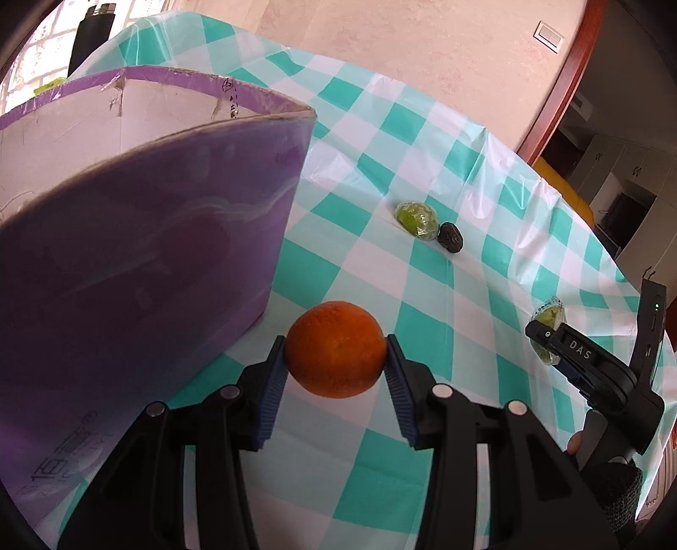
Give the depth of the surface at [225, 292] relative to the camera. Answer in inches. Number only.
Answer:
3.6
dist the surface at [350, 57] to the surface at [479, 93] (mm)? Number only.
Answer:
409
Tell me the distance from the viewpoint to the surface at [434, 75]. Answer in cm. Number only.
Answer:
55.2
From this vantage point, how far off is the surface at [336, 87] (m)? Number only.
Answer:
0.344
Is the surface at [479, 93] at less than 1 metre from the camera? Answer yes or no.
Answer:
yes
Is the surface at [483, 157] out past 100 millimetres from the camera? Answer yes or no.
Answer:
yes
